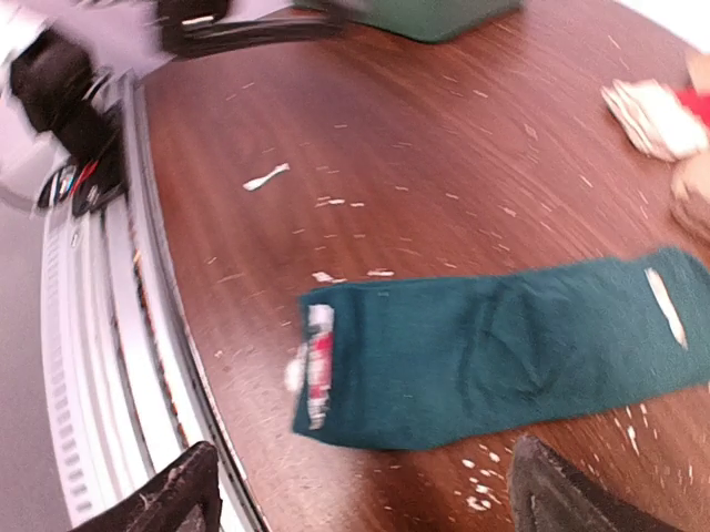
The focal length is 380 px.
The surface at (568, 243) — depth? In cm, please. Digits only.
21.1
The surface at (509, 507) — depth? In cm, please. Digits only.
14.5
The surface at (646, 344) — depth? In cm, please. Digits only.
16.1
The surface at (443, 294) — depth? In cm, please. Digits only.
19.3
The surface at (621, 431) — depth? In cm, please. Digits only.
15.1
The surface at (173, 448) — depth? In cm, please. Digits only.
18.1
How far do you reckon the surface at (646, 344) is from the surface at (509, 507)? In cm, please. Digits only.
11.2
